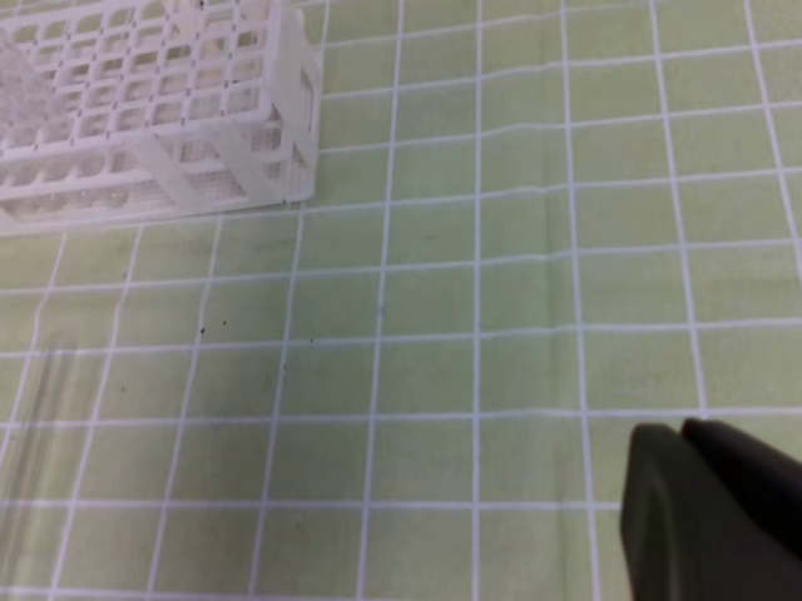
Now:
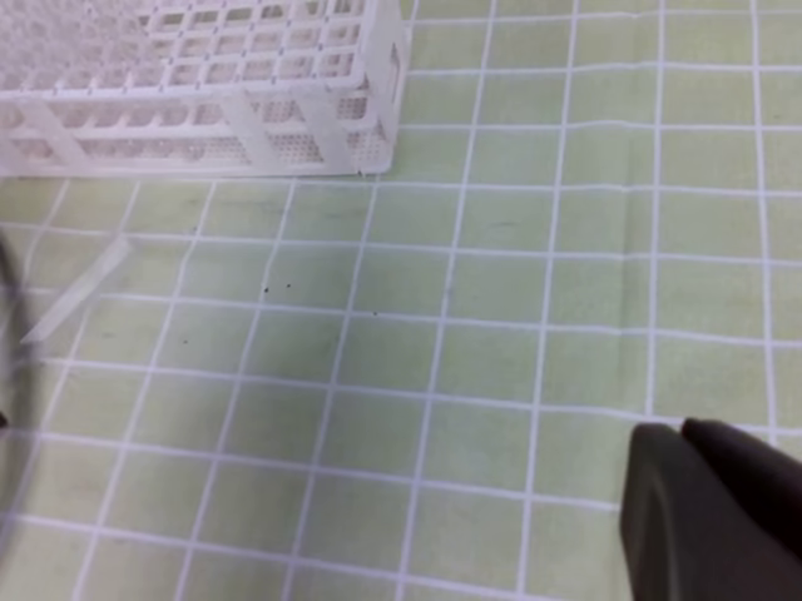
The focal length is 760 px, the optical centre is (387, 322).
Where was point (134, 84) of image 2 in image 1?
[45, 140]
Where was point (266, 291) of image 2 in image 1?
[202, 331]
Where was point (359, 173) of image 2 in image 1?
[283, 202]
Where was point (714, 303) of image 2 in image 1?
[637, 293]
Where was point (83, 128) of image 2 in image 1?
[2, 188]
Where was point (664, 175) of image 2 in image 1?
[578, 173]
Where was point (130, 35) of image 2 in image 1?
[36, 93]
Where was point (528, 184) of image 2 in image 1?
[448, 195]
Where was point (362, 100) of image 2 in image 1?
[278, 130]
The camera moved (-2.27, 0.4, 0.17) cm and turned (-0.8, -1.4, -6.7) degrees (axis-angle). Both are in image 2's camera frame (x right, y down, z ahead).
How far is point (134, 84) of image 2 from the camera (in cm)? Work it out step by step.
Same point in image 1: (45, 140)
Lens distortion: small
Without the rotation = (45, 140) rotated by (0.8, 1.4, 6.7) degrees = (90, 93)
Shift in x = 90 − 134 = -44 px
Pixels from centre = 90 − 387 = -297 px
Depth = (focal length × move right − pixels from centre × move ahead) ÷ shift = (760 × (-2.27) − (-297) × 0.17) ÷ (-44) = (-1725.2 − (-50.49)) ÷ (-44) = -1674.71 ÷ (-44) = 38.1 cm
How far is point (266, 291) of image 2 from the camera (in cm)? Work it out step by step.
Same point in image 1: (202, 331)
Lens distortion: small
Without the rotation = (202, 331) rotated by (0.8, 1.4, 6.7) degrees = (222, 300)
Shift in x = 222 − 266 = -44 px
Pixels from centre = 222 − 387 = -165 px
Depth = (focal length × move right − pixels from centre × move ahead) ÷ shift = (760 × (-2.27) − (-165) × 0.17) ÷ (-44) = (-1725.2 − (-28.05)) ÷ (-44) = -1697.15 ÷ (-44) = 38.6 cm
